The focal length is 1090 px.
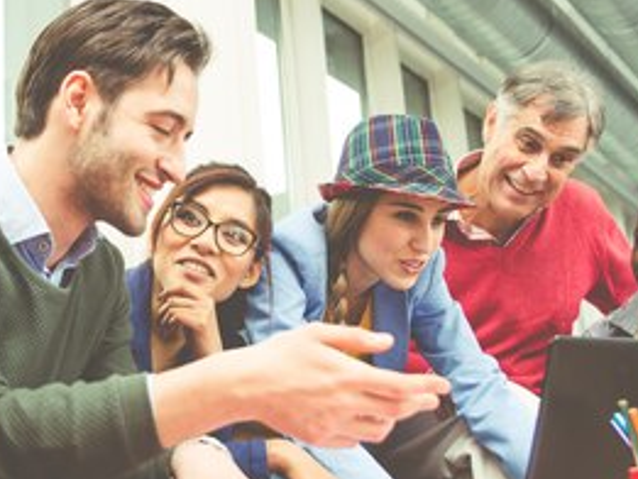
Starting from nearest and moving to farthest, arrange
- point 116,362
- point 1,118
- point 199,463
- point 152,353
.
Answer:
point 199,463 < point 116,362 < point 152,353 < point 1,118

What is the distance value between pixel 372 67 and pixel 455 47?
21.7 inches

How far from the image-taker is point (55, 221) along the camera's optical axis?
61.8 inches

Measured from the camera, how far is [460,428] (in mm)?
2200

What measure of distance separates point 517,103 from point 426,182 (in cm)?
70

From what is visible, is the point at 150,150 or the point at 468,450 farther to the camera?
the point at 468,450

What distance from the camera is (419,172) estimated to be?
2.18 metres

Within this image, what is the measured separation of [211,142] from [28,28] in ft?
2.00

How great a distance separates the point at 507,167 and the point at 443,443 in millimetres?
816

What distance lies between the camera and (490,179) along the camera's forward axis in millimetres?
2762

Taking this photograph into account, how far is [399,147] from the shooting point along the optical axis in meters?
2.18

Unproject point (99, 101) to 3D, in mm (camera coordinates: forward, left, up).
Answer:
(1648, 333, 209)

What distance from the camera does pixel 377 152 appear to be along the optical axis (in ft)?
7.23

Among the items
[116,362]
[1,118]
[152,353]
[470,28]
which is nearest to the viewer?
[116,362]

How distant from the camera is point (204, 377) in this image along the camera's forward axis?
3.54 ft

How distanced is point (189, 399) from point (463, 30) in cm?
327

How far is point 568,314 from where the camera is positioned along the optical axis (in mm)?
2723

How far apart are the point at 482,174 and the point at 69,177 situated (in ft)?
4.65

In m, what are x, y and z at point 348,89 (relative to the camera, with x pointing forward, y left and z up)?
(4.91, -0.12, 0.65)

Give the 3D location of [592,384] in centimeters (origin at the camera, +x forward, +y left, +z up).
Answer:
(119, -29, -15)

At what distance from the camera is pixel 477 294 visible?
8.92 ft

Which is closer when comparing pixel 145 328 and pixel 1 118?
pixel 145 328

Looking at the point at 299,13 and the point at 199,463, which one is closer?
the point at 199,463
